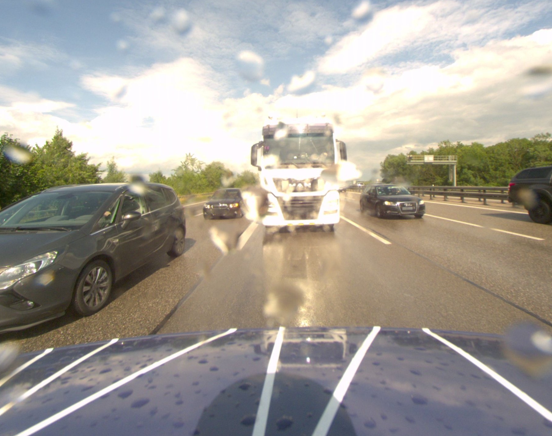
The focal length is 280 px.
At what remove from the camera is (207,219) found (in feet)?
42.7

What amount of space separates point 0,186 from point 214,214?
33.7 feet

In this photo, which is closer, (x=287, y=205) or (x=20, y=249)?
(x=20, y=249)

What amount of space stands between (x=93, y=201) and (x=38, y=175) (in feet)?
51.7

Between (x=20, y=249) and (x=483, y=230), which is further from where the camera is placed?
(x=483, y=230)

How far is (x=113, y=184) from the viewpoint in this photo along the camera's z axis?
2102 centimetres

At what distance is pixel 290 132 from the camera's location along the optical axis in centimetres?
819

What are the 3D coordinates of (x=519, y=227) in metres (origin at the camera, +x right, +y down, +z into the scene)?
(7.88, 0.28, 8.89)

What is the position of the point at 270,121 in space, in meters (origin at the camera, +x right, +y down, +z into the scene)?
(-0.15, -3.05, 8.52)

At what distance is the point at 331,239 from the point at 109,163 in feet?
83.4

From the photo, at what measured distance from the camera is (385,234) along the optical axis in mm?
8620

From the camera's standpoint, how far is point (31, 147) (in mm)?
26408

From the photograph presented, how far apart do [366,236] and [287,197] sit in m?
2.66

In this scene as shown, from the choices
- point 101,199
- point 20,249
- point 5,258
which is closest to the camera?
point 5,258

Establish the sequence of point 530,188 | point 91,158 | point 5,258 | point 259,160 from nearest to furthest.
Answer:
point 5,258 → point 259,160 → point 530,188 → point 91,158

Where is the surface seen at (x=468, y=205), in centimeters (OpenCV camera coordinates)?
(1123, -74, 1593)

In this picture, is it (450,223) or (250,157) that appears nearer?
(250,157)

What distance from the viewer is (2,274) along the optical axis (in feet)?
9.59

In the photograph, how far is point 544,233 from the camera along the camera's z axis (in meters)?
7.71

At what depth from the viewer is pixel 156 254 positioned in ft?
17.2

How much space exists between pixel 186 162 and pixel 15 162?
4276 cm

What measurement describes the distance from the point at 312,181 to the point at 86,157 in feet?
63.6

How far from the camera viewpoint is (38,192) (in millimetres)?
15294
